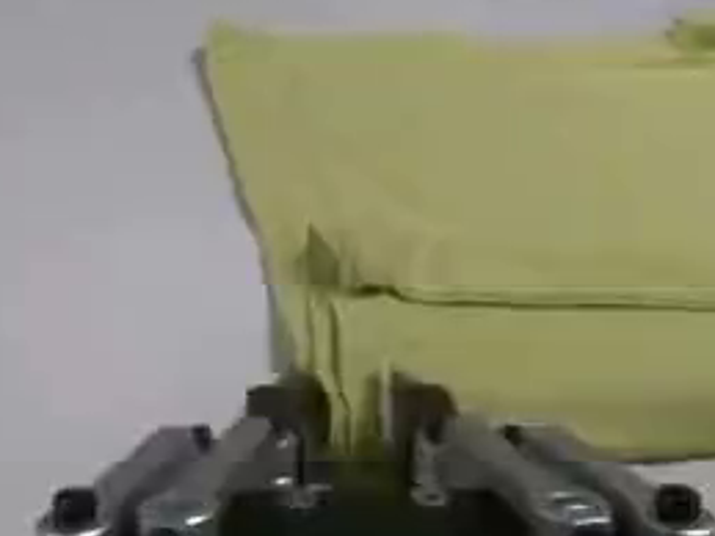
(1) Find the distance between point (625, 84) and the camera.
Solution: 0.454 metres.
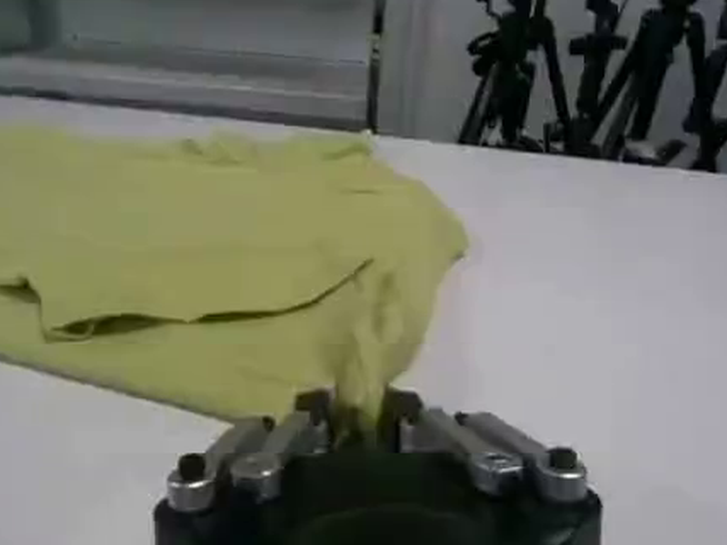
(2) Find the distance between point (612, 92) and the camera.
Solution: 1.109 metres.
